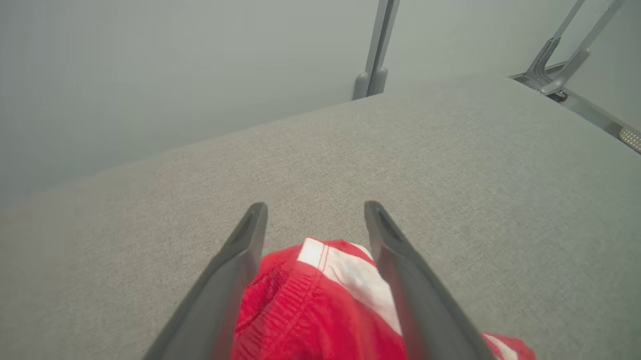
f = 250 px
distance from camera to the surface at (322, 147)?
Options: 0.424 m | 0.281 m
0.281 m
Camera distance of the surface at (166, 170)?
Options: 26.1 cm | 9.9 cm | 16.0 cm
26.1 cm
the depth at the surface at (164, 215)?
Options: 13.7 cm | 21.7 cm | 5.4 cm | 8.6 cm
21.7 cm
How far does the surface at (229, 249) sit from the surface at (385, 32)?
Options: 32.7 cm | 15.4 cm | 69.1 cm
69.1 cm
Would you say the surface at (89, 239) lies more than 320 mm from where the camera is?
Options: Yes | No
No
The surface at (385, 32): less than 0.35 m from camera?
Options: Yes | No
No
